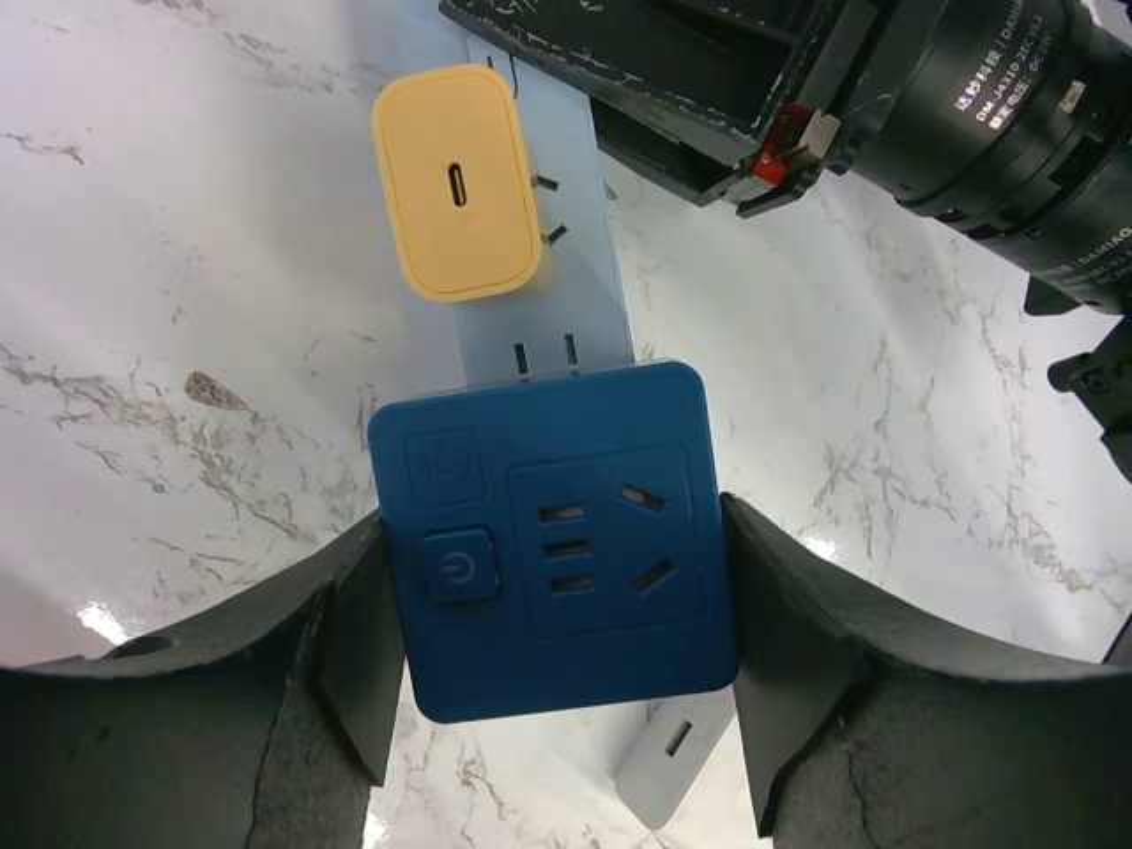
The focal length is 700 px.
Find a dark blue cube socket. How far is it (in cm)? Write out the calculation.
Location: (552, 513)
Opposite edges: (395, 568), (720, 521)
Size in the image = √((720 - 395)² + (568 - 521)²) = 328 px
Actual size ≈ 5.7 cm
Distance from the camera = focal length × actual size / size in the image = 700 × 5.7 / 328 = 12.2 cm
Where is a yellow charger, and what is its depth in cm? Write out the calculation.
Location: (446, 124)
Opposite edges: (434, 72), (482, 297)
Size in the image = √((482 - 434)² + (297 - 72)²) = 230 px
Actual size ≈ 4.2 cm
Distance from the camera = focal length × actual size / size in the image = 700 × 4.2 / 230 = 12.8 cm
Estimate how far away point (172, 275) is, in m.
0.171
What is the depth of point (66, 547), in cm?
16.4
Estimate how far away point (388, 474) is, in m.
0.119
